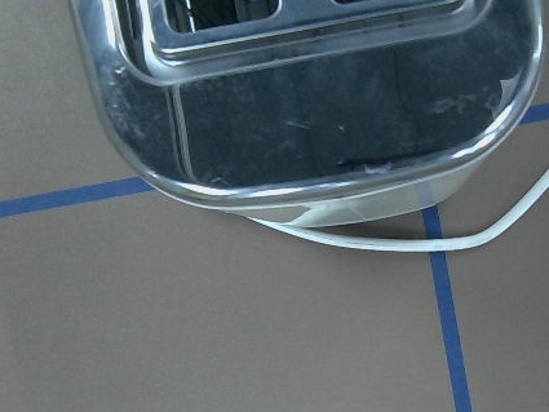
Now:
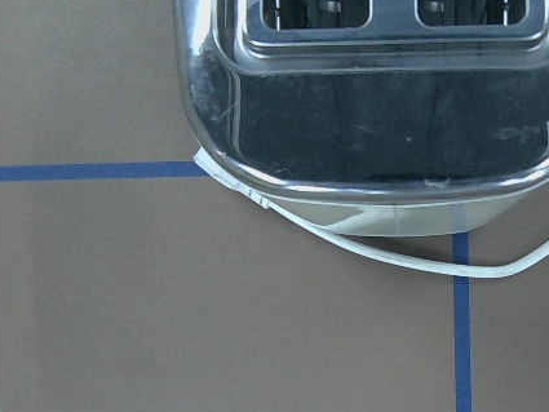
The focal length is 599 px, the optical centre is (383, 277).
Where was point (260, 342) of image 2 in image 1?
[245, 348]
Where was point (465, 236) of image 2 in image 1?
[435, 210]
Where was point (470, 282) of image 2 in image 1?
[447, 255]
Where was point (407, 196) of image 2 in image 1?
[351, 187]
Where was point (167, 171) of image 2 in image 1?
[122, 189]
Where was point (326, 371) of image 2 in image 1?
[315, 366]
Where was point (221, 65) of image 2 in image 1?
[134, 79]
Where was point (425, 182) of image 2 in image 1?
[366, 170]
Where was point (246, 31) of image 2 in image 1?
[153, 39]
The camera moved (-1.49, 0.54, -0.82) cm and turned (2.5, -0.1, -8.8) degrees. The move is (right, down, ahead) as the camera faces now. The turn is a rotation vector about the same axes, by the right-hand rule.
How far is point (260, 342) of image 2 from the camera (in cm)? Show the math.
In image 1: (245, 348)
Lens distortion: small
With the camera's turn undone = (245, 348) rotated by (-2.5, 0.1, 8.8) degrees = (234, 352)
Shift in x = 234 - 260 = -26 px
Pixels from centre = 234 - 383 = -149 px
Depth = (focal length * move right - pixels from centre * move ahead) / shift = (599 * (-1.49) - (-149) * (-0.82)) / (-26) = (-892.51 - 122.18) / (-26) = -1014.69 / (-26) = 39.0 cm
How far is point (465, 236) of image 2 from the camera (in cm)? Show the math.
In image 1: (435, 210)
Lens distortion: small
With the camera's turn undone = (435, 210) rotated by (-2.5, 0.1, 8.8) degrees = (443, 245)
Shift in x = 443 - 465 = -22 px
Pixels from centre = 443 - 383 = 60 px
Depth = (focal length * move right - pixels from centre * move ahead) / shift = (599 * (-1.49) - 60 * (-0.82)) / (-22) = (-892.51 - (-49.2)) / (-22) = -843.31 / (-22) = 38.3 cm
